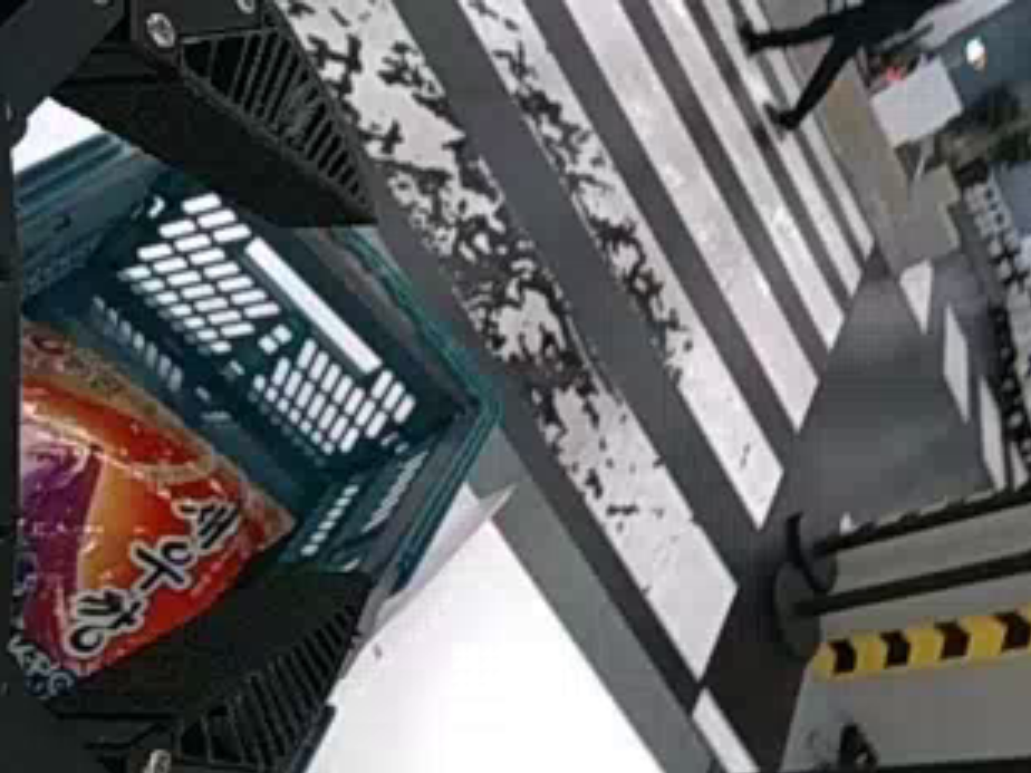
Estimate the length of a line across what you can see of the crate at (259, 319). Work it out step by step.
Physical size ≈ 20.4 cm
Opposite edges: (79, 148), (436, 519)
Apparent size = √((436 - 79)² + (519 - 148)²) = 515 px
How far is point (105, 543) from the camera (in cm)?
32.6
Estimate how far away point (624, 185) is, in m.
2.676
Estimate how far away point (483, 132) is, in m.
2.066
